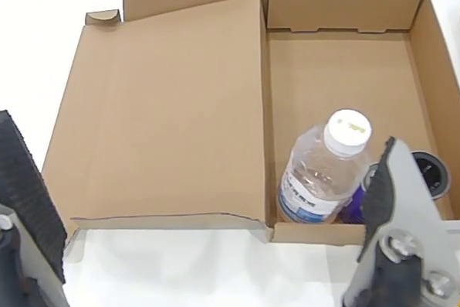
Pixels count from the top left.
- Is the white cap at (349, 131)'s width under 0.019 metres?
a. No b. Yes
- a
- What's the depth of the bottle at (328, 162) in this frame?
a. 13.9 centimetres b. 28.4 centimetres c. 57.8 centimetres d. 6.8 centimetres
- b
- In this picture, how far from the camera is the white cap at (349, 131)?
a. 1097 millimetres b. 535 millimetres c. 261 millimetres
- c
